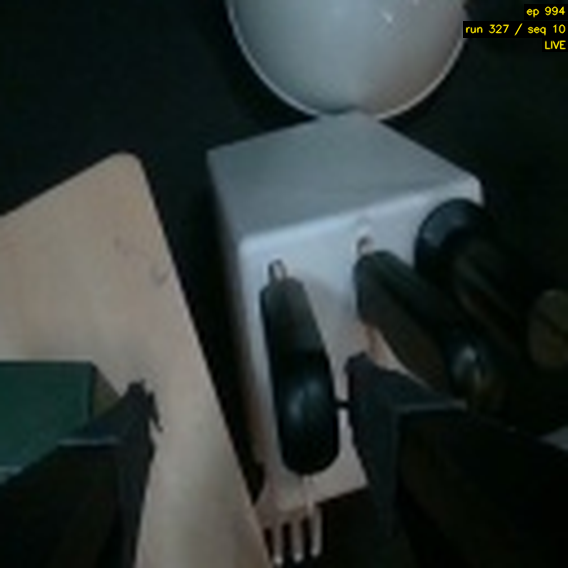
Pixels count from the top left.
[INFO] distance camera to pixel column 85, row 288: 22 centimetres.
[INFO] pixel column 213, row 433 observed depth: 22 centimetres.
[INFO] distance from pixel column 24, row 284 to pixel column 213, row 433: 7 centimetres.
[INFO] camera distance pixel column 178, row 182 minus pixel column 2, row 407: 18 centimetres.
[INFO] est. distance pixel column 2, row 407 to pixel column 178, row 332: 6 centimetres.
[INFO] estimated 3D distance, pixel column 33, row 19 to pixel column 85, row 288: 20 centimetres.
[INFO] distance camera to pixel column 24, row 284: 22 centimetres.
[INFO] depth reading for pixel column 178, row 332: 22 centimetres.
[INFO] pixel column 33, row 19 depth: 38 centimetres.
